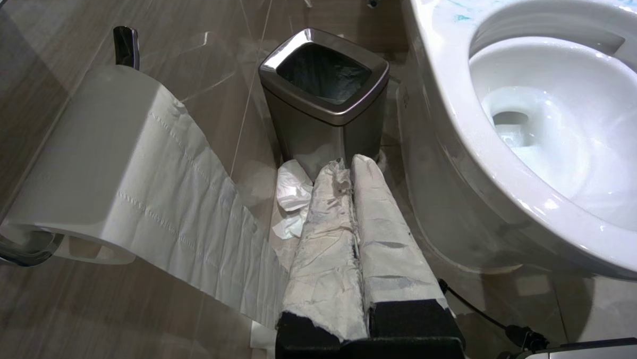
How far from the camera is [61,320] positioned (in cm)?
24.7

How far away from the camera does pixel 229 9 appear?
56.9 cm

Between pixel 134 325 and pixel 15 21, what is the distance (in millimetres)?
265

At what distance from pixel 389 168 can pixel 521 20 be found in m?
0.445

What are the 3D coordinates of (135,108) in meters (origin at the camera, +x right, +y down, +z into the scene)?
(-0.106, -0.041, 0.201)

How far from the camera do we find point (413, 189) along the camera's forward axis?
83.3cm

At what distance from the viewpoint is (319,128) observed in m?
0.657

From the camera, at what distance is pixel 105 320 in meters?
0.290

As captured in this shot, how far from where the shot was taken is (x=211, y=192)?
0.275 metres

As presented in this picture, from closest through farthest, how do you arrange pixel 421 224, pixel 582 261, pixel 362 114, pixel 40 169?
1. pixel 40 169
2. pixel 582 261
3. pixel 362 114
4. pixel 421 224

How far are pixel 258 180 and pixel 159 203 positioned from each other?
1.769 ft

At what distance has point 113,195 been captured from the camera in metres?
0.173

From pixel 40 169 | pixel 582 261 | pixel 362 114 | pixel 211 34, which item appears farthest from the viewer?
pixel 362 114

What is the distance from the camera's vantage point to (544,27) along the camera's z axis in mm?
556

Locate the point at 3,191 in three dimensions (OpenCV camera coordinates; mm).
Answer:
(-192, 8, 208)

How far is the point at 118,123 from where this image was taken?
19.2 cm

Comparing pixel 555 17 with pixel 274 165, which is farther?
pixel 274 165

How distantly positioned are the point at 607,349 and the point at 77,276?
59.5 centimetres

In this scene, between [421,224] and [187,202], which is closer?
[187,202]

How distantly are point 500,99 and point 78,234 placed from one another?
658 millimetres

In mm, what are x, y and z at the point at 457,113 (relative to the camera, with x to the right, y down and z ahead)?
(169, -80, 426)

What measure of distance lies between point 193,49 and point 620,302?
895mm
